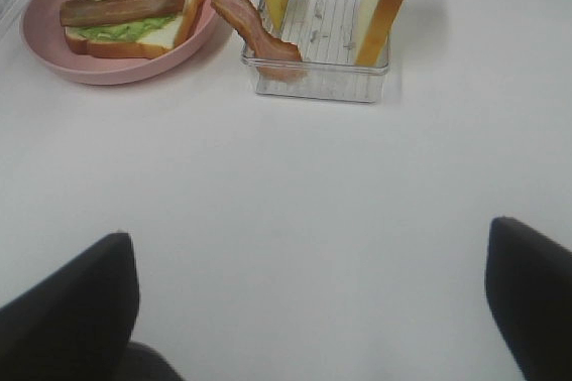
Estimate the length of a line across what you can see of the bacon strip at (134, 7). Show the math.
Actual size ≈ 12.2 cm
Endpoints: (60, 15), (183, 2)
Size in the image = √((183 − 60)² + (15 − 2)²) = 124 px
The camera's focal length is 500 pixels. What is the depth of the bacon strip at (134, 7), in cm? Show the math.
Depth = focal length × actual size ÷ size in the image = 500 × 12.2 ÷ 124 = 49.2 cm
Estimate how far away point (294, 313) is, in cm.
34.7
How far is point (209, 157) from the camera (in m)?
0.436
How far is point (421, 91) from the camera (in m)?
0.480
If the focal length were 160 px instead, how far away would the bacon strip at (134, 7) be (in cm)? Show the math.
Depth = focal length × actual size ÷ size in the image = 160 × 12.2 ÷ 124 = 15.7 cm
